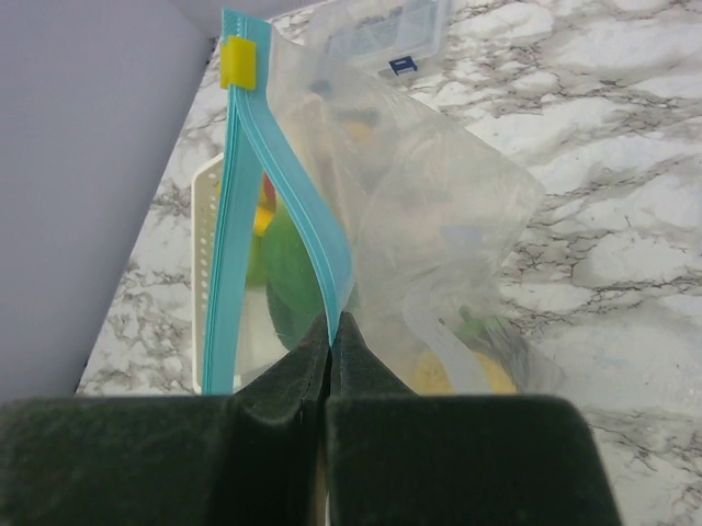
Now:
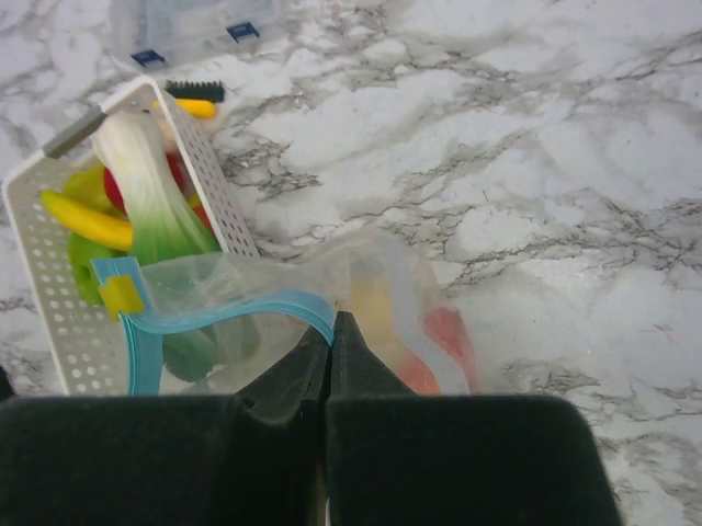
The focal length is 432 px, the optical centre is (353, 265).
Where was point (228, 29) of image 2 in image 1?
[391, 62]
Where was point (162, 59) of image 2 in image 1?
[333, 89]
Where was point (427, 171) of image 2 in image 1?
[563, 193]
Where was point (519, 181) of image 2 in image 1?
[672, 208]
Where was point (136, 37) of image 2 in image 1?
[316, 72]
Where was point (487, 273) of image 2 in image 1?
[620, 303]
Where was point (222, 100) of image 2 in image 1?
[375, 124]
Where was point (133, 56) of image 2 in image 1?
[310, 86]
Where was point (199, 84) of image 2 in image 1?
[358, 111]
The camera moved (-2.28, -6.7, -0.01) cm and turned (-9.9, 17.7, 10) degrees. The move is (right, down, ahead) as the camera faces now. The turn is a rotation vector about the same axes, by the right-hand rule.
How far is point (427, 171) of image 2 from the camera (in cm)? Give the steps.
Same point in image 1: (563, 193)
Lens distortion: small
Corrected for the turn = (563, 193) rotated by (9.9, -17.7, -10) degrees = (401, 100)
Disparity in y = 100 - 171 = -71 px
Pixels from centre = 100 - 265 = -165 px
Depth = (focal length * move down - pixels from centre * move ahead) / disparity = (432 * (-6.7) - (-165) * (-0.01)) / (-71) = (-2894.4 - 1.65) / (-71) = -2896.05 / (-71) = 40.8 cm
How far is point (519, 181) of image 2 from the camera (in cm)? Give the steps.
Same point in image 1: (672, 208)
Lens distortion: small
Corrected for the turn = (672, 208) rotated by (9.9, -17.7, -10) degrees = (491, 106)
Disparity in y = 106 - 181 = -75 px
Pixels from centre = 106 - 265 = -159 px
Depth = (focal length * move down - pixels from centre * move ahead) / disparity = (432 * (-6.7) - (-159) * (-0.01)) / (-75) = (-2894.4 - 1.59) / (-75) = -2895.99 / (-75) = 38.6 cm
